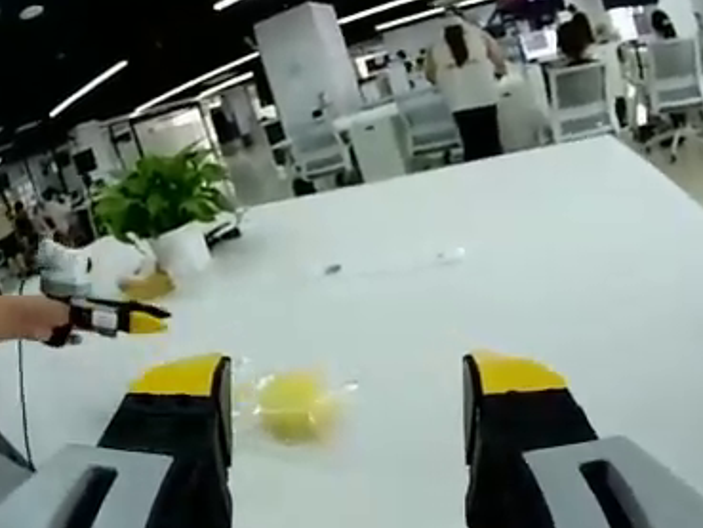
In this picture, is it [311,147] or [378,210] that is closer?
[378,210]

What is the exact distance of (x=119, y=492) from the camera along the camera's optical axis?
0.05 metres

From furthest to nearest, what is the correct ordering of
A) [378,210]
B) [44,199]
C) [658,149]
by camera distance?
[44,199] > [658,149] > [378,210]

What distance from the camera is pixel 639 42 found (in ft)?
7.56

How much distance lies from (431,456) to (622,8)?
3.63m

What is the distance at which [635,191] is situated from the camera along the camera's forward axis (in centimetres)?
62.2

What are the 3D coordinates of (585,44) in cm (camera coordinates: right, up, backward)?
(147.1, 126.5, -190.0)

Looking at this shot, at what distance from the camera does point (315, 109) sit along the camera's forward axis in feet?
17.56

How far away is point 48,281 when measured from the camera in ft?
1.34

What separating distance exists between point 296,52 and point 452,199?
512.0 centimetres

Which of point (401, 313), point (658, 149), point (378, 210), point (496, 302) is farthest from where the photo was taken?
point (658, 149)

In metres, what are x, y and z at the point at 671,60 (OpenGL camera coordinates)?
(2.279, 1.266, -1.881)

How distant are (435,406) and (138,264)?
3.807ft

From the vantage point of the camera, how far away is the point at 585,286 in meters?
0.47

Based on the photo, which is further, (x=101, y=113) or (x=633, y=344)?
(x=101, y=113)

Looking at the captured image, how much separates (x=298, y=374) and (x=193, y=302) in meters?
0.46

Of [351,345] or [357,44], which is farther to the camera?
[357,44]

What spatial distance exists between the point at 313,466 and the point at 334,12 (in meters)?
6.06

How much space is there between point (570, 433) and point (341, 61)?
6.04 m

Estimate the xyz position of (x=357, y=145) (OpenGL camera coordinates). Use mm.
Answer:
(49, 981, -3257)

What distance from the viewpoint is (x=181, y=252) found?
942 mm

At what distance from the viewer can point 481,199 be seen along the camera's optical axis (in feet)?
2.84

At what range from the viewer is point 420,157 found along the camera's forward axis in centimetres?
329.6
